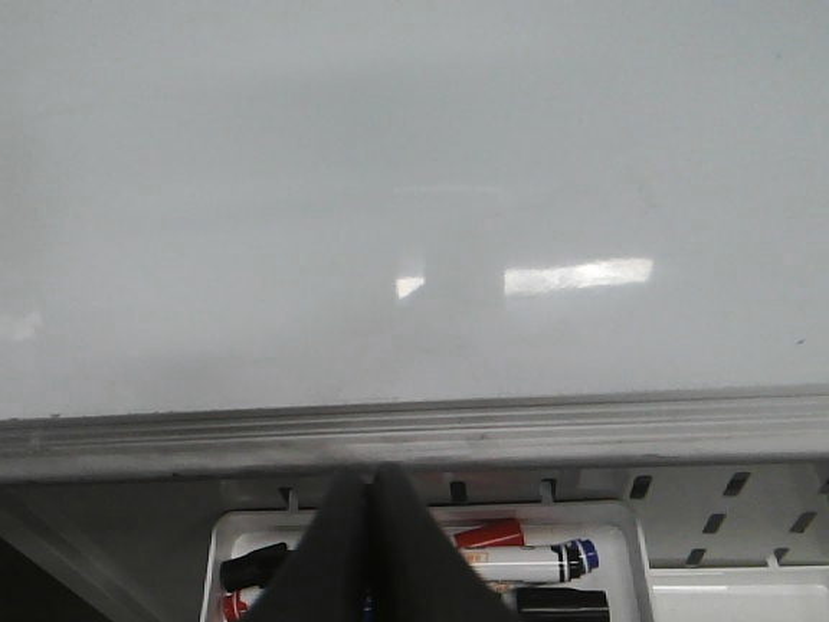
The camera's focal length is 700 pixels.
Relative to where the gripper currently aims, the marker at (572, 560) lies 9.0 centimetres right and 13.7 centimetres down.
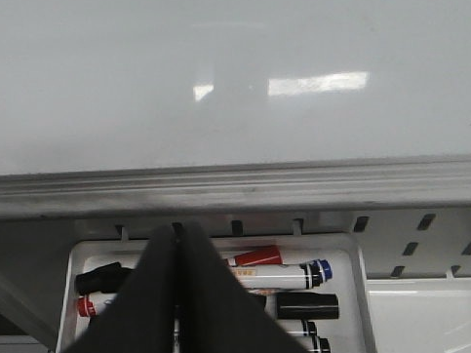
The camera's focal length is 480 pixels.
Relative to where the gripper currently aims, the marker at (310, 275) lies 8.7 centimetres right and 12.9 centimetres down.
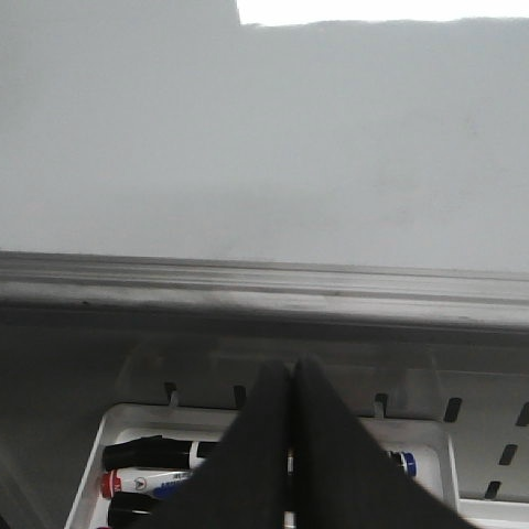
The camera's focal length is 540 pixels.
Relative to where the gripper currently aims, the marker at (157, 484) lies 7.3 centimetres left and 14.9 centimetres down.
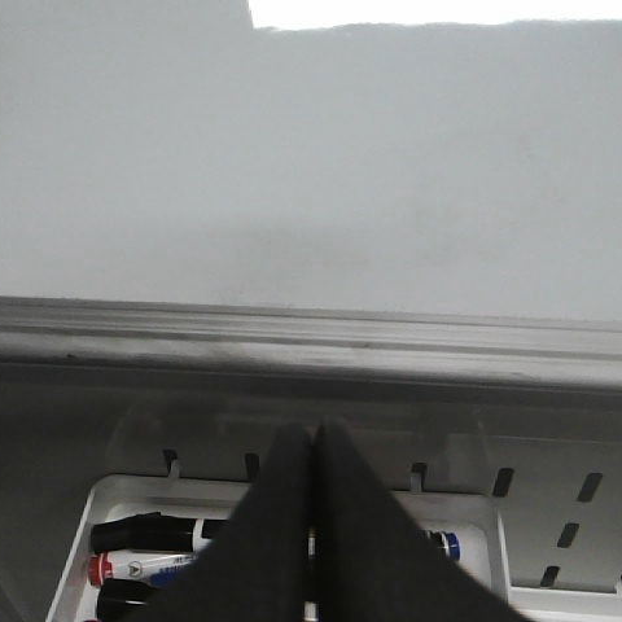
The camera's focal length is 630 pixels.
Relative to where the gripper currently aims, the marker at (154, 569) lies 7.3 centimetres left and 14.9 centimetres down.
